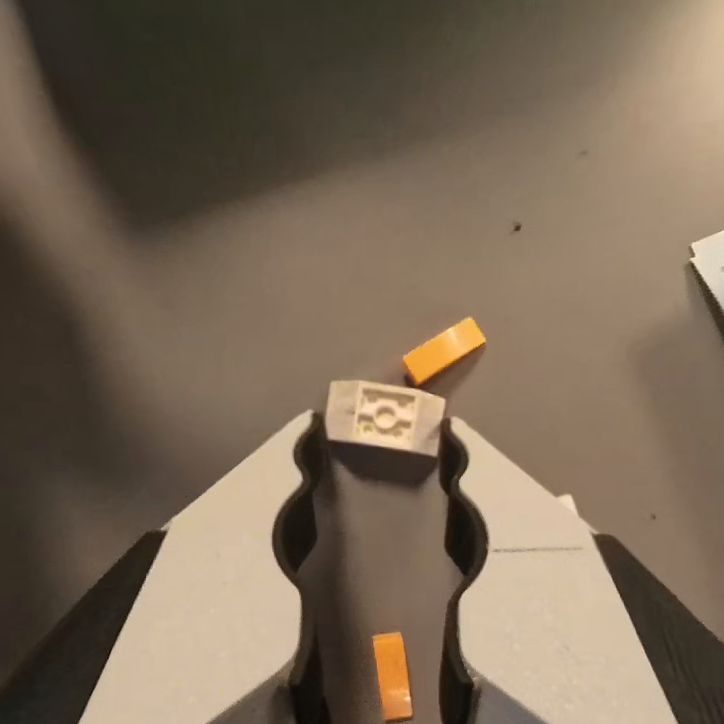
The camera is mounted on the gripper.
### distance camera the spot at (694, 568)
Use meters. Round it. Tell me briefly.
From where the picture was taken, the spot at (694, 568) is about 0.15 meters away.

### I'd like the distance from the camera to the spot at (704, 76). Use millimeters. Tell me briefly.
The spot at (704, 76) has a depth from the camera of 176 millimeters.

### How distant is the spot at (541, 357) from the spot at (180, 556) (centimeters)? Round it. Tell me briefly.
The spot at (180, 556) and the spot at (541, 357) sit about 11 centimeters from each other.

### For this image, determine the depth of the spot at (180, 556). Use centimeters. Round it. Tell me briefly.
Along the camera's viewing axis, the spot at (180, 556) is 9 centimeters out.

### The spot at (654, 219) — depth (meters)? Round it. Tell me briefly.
The camera is separated from the spot at (654, 219) by 0.17 meters.

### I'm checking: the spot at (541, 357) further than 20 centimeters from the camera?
No.

